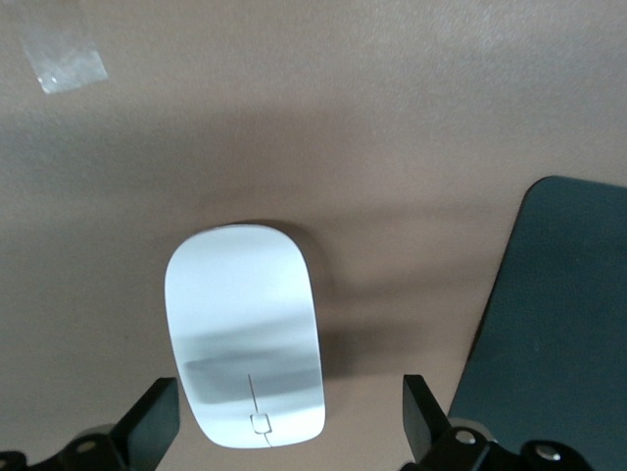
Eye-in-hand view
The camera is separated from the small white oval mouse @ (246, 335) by 15 cm.
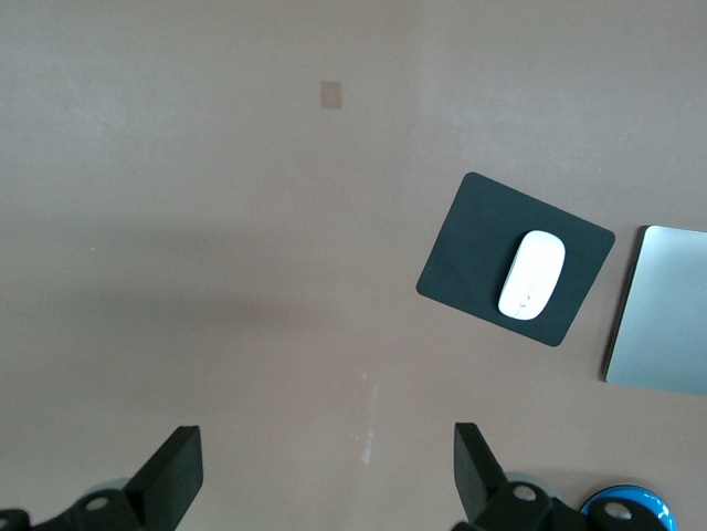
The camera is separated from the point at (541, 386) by 57 cm.
